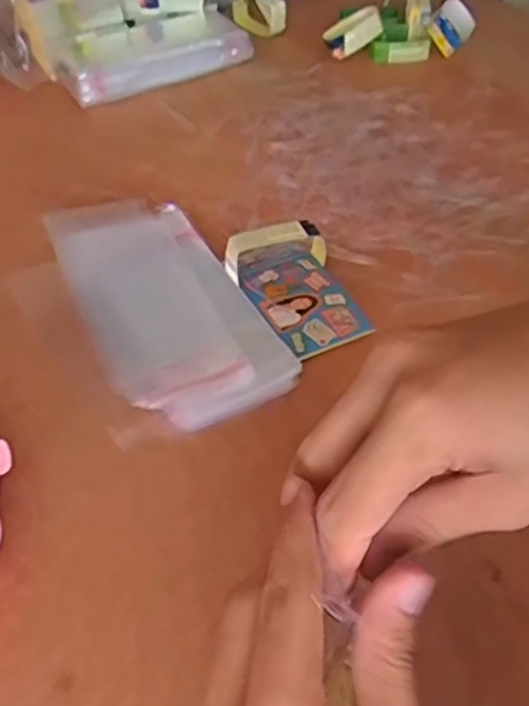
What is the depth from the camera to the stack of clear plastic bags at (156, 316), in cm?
47.8
